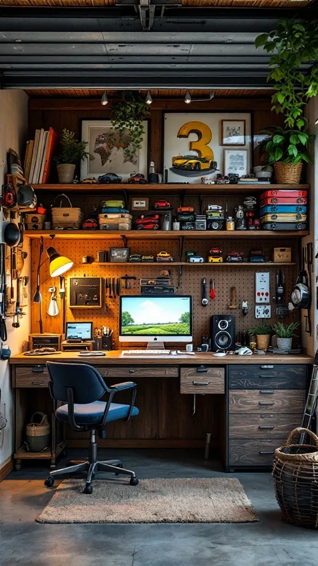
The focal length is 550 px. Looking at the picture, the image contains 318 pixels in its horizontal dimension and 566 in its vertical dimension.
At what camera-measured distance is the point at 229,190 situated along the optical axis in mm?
4758

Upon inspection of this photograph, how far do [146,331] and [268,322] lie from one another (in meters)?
1.11

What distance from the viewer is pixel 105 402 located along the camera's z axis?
4.40 m

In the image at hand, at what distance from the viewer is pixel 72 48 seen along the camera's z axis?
371 cm

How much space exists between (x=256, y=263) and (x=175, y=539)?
240 cm

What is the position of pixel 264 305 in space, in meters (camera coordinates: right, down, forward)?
(0.94, 0.20, 4.93)

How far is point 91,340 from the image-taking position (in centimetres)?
489

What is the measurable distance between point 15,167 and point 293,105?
7.42 ft

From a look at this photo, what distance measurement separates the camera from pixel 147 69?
4.04 meters

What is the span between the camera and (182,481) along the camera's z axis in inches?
159

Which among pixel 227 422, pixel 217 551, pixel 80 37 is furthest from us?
pixel 227 422

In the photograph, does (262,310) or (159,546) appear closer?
(159,546)

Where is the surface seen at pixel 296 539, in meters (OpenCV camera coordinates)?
(0.78, 1.45, 3.12)

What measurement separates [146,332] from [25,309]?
108 centimetres

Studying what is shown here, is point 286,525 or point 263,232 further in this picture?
point 263,232

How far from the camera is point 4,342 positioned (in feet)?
13.9

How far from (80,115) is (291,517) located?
3.70 m

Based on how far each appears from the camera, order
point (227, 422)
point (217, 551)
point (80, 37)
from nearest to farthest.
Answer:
1. point (217, 551)
2. point (80, 37)
3. point (227, 422)

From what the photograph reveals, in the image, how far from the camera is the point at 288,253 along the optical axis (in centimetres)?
483

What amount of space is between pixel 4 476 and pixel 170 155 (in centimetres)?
300

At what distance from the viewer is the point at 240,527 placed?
3.28 metres

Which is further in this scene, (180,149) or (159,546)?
(180,149)

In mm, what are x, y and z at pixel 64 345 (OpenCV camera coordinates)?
(-813, 533, 4746)
